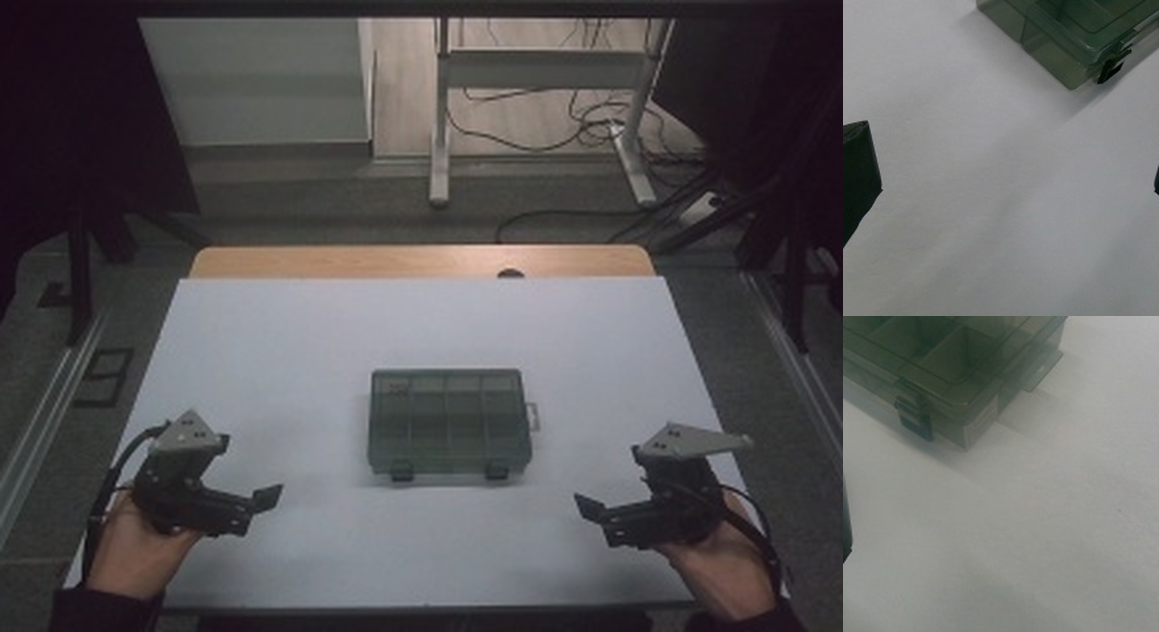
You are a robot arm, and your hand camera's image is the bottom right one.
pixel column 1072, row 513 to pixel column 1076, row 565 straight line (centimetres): 3
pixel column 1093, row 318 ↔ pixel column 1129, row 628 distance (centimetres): 25
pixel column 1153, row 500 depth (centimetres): 21
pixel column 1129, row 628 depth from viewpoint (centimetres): 17
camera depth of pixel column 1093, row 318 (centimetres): 29
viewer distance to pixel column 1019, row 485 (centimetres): 21
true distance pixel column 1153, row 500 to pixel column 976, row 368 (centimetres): 13
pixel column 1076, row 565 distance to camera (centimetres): 19
